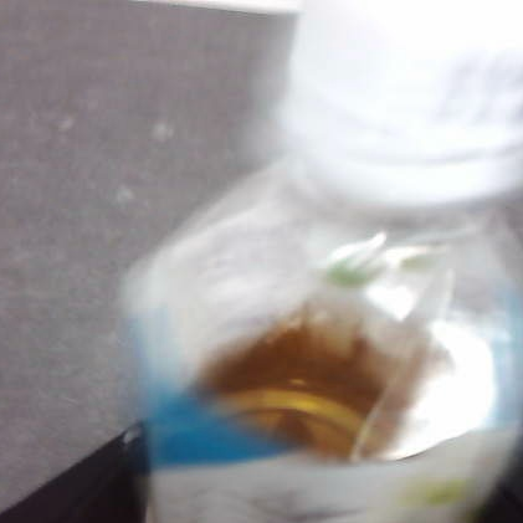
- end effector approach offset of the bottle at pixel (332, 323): 0.054 m
